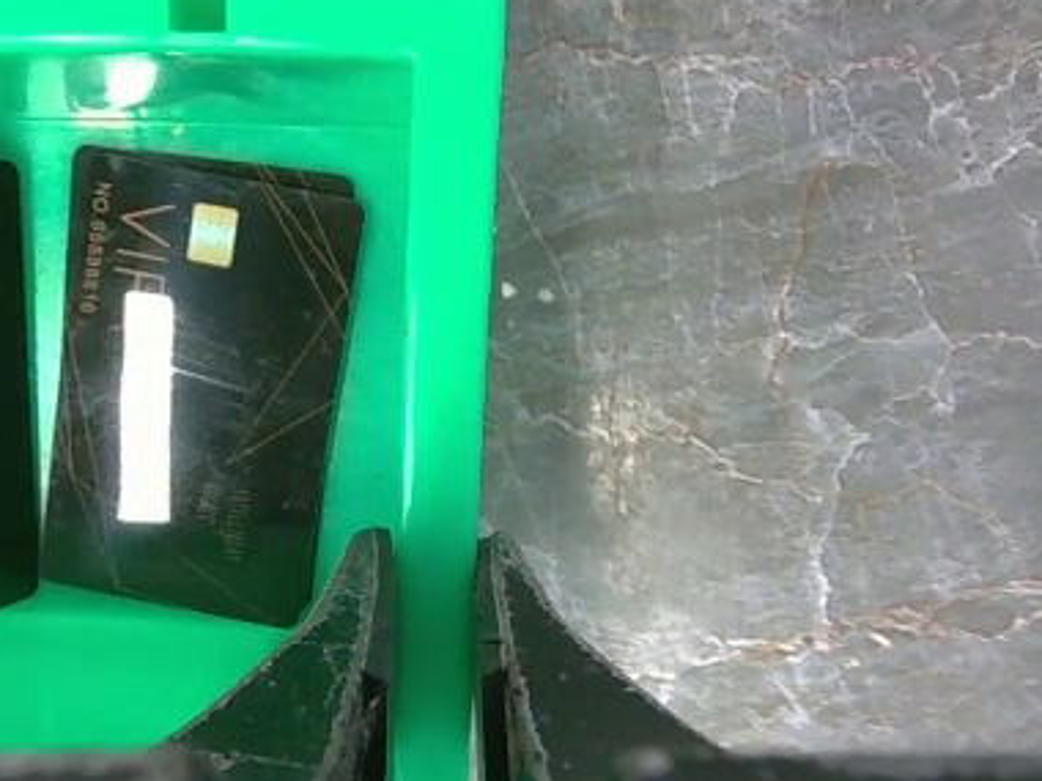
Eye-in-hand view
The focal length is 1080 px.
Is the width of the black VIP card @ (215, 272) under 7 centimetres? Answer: yes
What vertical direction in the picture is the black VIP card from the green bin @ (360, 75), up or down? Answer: down
